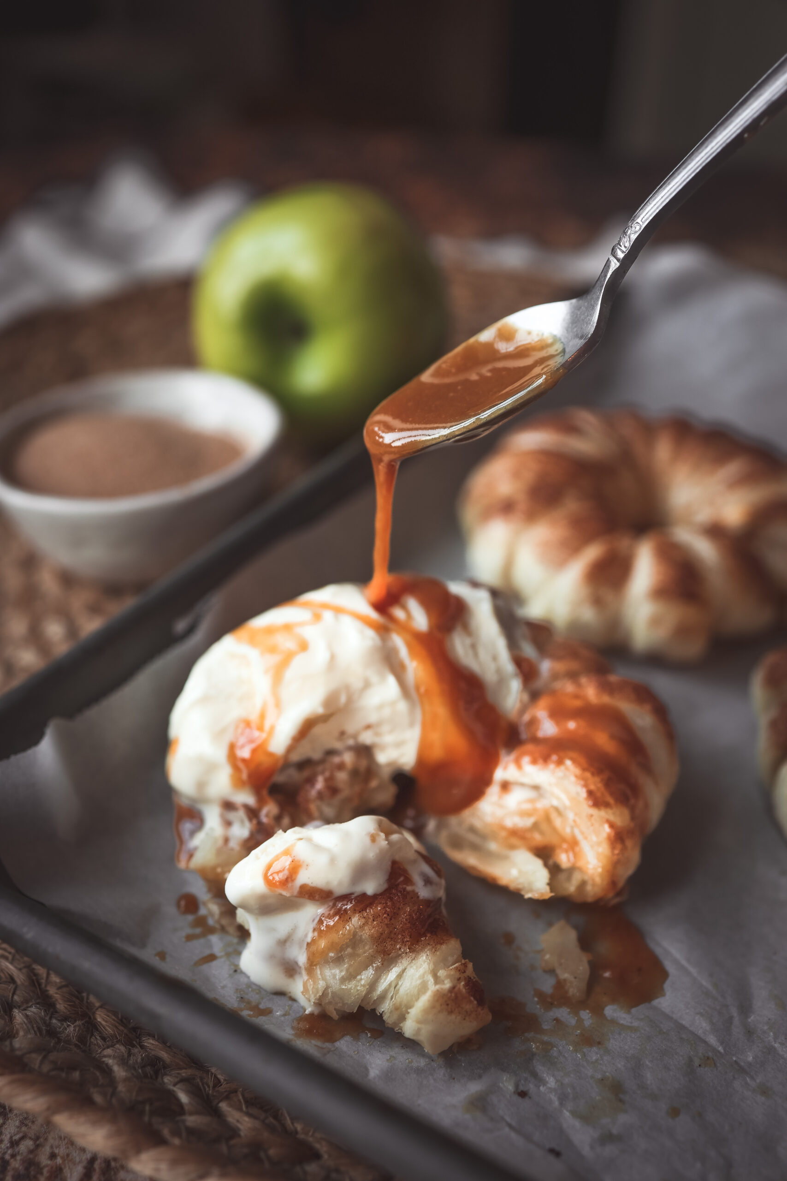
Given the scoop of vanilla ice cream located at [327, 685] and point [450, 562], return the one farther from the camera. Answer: Point [450, 562]
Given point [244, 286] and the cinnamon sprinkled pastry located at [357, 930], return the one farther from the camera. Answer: Point [244, 286]
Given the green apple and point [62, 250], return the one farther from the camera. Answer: Point [62, 250]
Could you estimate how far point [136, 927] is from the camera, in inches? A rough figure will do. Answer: Approx. 13 in
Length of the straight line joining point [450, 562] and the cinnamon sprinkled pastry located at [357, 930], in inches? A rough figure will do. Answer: Approx. 7 in
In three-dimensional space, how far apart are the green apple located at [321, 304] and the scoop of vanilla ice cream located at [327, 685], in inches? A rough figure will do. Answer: Approx. 7 in
